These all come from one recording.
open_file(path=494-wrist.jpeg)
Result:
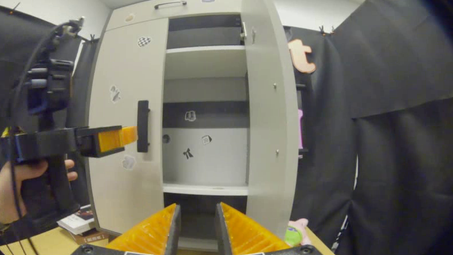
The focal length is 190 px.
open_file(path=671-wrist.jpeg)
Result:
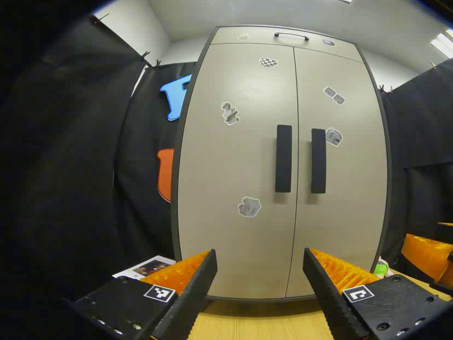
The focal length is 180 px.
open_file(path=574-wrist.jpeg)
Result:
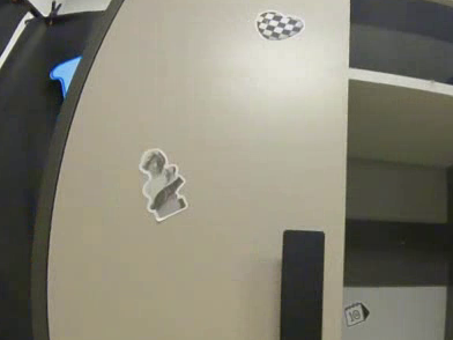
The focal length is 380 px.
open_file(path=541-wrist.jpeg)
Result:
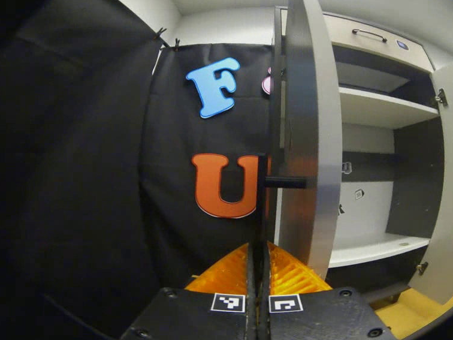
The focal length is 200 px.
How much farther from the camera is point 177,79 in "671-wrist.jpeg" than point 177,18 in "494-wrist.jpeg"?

333 millimetres

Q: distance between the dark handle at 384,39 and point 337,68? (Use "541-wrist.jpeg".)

approx. 170 millimetres

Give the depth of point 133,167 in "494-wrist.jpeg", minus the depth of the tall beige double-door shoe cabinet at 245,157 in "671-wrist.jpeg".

108 millimetres

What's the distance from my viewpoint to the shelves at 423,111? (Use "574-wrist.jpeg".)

approx. 333 millimetres

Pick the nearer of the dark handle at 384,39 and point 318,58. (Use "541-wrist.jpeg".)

point 318,58

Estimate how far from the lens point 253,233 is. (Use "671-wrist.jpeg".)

approx. 328 millimetres

